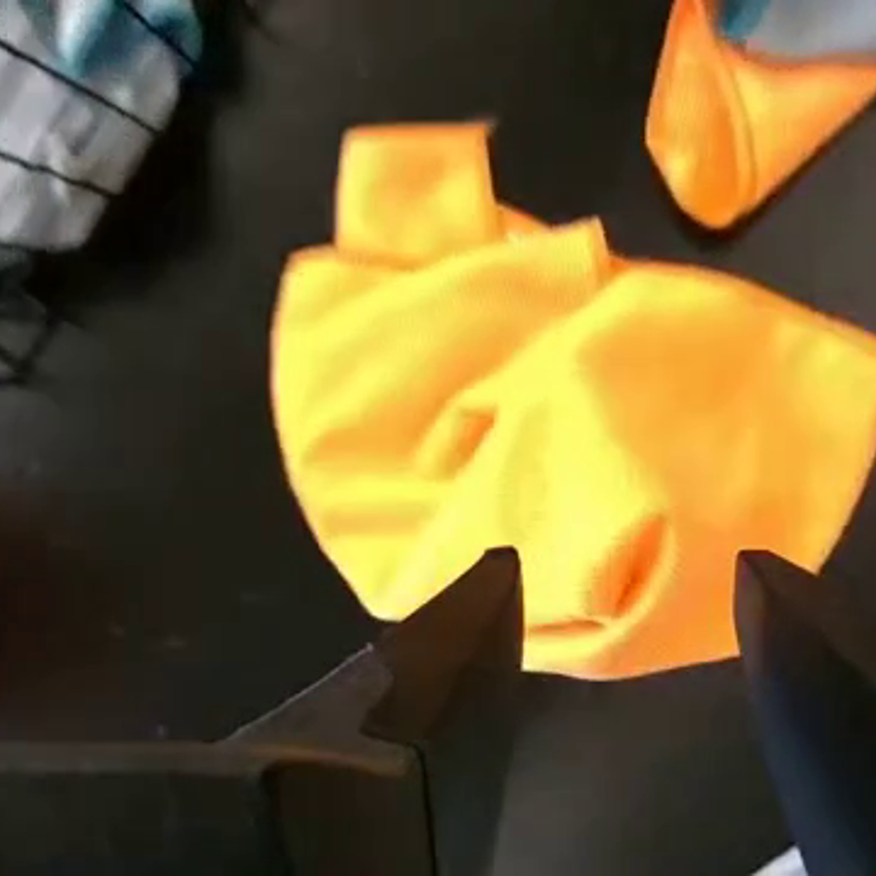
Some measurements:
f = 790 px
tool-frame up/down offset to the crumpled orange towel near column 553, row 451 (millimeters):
down: 23
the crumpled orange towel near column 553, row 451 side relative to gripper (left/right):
left
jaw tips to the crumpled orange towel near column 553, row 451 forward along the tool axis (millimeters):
116
